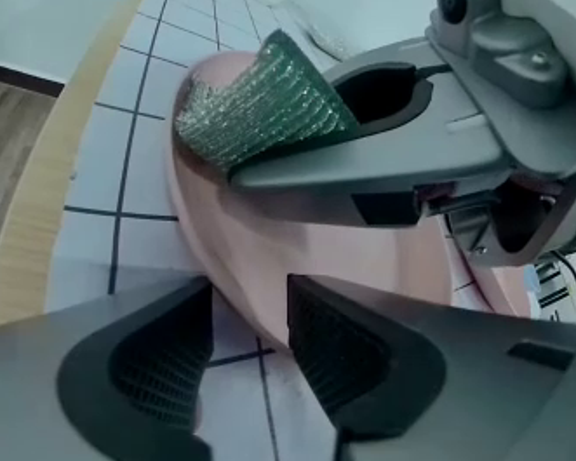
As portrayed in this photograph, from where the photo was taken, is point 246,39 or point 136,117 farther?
point 246,39

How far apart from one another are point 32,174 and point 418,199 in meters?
0.17

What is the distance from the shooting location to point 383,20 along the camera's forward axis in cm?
73.3

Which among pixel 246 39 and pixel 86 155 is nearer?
pixel 86 155

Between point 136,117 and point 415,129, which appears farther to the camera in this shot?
point 136,117

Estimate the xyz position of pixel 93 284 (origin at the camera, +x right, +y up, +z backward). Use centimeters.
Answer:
(-7.4, -2.6, -9.0)

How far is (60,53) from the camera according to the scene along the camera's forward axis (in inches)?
21.64

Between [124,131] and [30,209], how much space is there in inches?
2.57

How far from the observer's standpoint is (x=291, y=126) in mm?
106

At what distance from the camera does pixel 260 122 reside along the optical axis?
0.342 feet

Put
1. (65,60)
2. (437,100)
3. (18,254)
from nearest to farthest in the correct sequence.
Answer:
(18,254)
(437,100)
(65,60)

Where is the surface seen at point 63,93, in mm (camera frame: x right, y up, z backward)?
(-125, 69, -100)

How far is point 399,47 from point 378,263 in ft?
0.51

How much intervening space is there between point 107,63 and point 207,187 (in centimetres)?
11.5

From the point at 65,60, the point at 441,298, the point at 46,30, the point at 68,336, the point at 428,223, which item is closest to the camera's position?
the point at 68,336

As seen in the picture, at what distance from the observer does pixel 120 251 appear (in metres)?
0.10

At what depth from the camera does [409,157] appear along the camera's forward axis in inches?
3.67

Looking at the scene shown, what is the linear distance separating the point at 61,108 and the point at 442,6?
0.670 ft

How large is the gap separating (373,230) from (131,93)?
213 mm

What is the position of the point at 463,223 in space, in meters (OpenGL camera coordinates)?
(0.095, -0.001, -0.135)

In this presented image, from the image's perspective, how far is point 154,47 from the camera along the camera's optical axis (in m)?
0.16

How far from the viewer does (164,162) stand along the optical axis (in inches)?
5.13

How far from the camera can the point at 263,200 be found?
0.12 m
